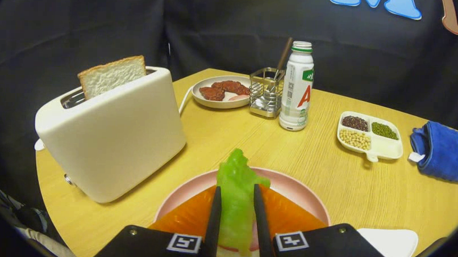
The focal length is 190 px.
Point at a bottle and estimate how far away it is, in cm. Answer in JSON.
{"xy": [297, 87], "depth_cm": 34.0}
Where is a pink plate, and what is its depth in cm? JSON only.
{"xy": [302, 192], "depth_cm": 22.5}
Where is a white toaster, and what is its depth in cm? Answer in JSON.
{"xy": [111, 138], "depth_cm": 20.4}
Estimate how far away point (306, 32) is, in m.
0.590
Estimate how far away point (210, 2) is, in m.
0.730
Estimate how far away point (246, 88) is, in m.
0.570
